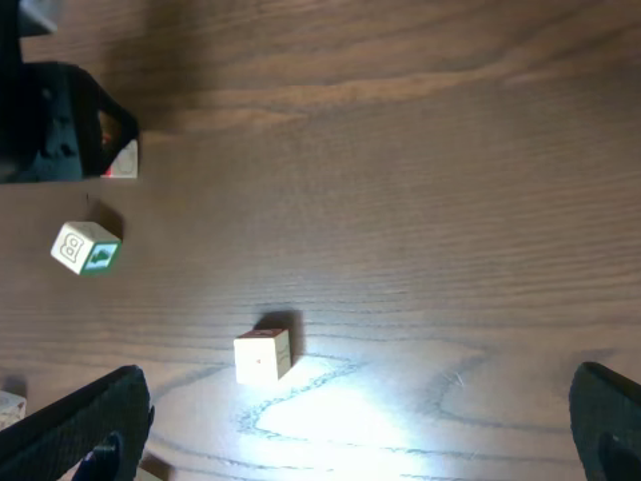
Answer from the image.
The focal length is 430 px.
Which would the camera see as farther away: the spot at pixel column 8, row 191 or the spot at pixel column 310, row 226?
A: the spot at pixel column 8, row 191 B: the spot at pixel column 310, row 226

A

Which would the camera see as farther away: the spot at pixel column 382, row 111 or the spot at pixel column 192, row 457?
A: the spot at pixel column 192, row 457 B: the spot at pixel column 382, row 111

A

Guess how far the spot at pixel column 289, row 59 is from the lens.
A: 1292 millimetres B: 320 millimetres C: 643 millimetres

B

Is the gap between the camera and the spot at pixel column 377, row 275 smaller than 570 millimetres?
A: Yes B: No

A

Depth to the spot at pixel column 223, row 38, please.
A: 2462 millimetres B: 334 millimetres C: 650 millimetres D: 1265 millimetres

B

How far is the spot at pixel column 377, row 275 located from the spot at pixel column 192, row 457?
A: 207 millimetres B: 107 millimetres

A

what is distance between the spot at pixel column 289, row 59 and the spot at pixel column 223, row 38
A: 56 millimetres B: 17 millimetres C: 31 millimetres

A

